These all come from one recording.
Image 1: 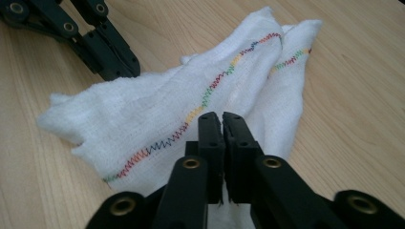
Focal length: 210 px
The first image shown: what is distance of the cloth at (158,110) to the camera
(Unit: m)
0.10 m.
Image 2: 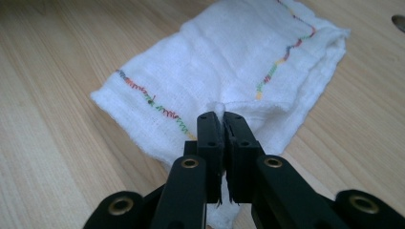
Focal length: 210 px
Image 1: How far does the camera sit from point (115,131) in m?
0.09 m.
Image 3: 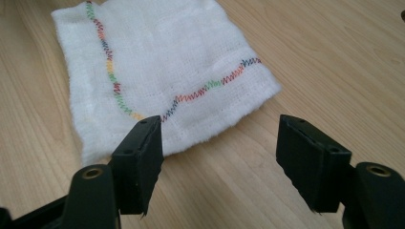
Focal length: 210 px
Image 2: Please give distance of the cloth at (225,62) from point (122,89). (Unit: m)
0.09 m.
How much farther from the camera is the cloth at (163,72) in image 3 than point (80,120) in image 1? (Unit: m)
0.05 m.
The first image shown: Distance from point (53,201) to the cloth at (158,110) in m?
0.08 m.
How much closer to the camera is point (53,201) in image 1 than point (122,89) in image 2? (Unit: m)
0.03 m.
